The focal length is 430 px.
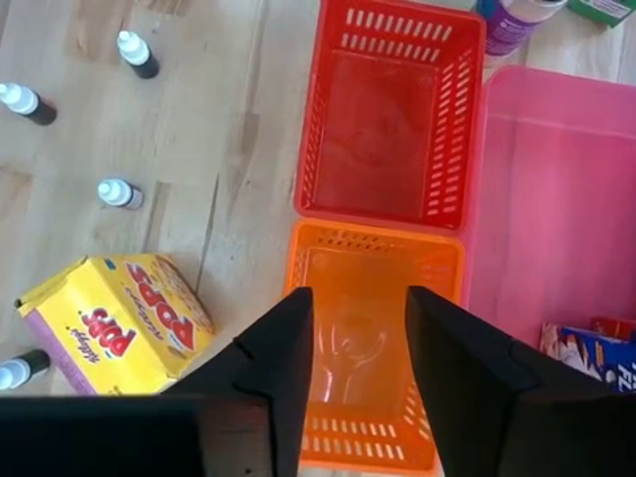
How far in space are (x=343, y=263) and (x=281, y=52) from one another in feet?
0.562

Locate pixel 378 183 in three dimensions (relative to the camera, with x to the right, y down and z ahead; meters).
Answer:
(0.047, -0.043, 0.334)

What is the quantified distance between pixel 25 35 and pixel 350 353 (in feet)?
1.118

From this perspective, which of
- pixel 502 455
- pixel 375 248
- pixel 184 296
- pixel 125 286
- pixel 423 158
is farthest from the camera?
pixel 423 158

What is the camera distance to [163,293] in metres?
0.262

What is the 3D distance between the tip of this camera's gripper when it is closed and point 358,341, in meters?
0.226

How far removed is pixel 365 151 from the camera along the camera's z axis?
0.335 metres

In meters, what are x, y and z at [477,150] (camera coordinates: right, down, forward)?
(0.104, -0.057, 0.278)

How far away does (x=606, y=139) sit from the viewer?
13.61 inches

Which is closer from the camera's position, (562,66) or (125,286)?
(125,286)

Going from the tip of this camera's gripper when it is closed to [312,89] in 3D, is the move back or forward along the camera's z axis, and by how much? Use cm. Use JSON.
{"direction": "forward", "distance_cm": 16.8}

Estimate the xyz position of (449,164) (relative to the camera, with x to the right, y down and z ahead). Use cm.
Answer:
(9.4, -5.2, 30.3)

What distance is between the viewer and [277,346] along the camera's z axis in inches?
2.89

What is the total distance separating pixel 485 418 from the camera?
6.7cm

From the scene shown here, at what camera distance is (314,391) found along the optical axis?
0.322m

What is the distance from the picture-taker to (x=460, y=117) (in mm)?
298

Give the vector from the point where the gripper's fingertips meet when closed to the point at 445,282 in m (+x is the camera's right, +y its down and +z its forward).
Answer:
(0.072, 0.011, 0.178)

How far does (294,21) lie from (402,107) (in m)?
0.108

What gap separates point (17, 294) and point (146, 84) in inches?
7.11

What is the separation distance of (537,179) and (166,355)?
302 millimetres

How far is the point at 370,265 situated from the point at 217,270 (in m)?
0.115

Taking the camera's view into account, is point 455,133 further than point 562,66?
No

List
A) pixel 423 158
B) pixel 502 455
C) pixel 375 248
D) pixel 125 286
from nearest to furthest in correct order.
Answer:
pixel 502 455, pixel 125 286, pixel 375 248, pixel 423 158

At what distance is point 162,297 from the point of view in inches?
10.12

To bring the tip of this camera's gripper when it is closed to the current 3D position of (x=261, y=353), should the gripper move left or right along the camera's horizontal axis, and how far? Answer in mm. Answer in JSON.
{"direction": "left", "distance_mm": 23}

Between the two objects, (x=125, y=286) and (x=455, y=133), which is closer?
(x=125, y=286)

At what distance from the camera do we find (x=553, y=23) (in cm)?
35.2
